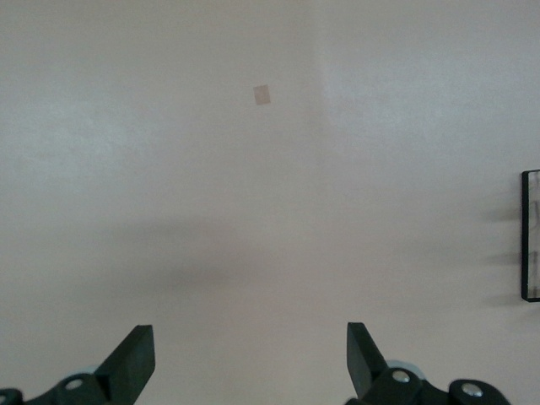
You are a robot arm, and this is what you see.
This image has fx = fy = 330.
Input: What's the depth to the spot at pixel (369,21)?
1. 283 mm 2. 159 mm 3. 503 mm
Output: 3. 503 mm
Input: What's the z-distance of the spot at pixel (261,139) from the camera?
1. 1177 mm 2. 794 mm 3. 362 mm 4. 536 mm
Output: 4. 536 mm
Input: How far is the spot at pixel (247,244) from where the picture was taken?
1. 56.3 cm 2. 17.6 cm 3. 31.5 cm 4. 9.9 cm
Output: 1. 56.3 cm
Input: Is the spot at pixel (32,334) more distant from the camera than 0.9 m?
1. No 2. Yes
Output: 1. No
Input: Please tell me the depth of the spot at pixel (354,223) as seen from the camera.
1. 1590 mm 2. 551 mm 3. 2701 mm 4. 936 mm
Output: 2. 551 mm
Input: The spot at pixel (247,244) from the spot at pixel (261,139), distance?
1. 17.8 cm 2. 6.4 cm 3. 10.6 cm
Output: 1. 17.8 cm
